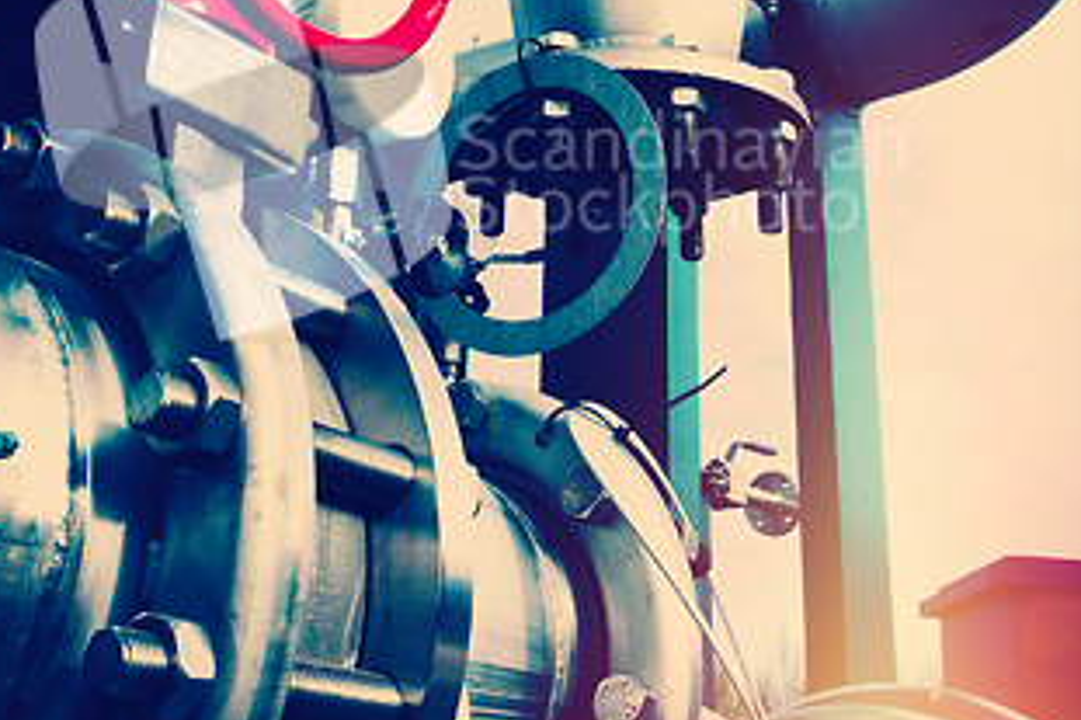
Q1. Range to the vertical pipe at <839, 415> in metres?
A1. 3.58

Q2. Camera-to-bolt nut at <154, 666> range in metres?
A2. 1.14

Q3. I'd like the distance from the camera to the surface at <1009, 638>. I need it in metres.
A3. 3.59

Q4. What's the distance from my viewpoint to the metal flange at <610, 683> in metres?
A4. 1.58

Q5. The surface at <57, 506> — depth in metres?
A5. 1.20

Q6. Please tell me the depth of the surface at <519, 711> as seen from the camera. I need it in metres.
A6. 1.54

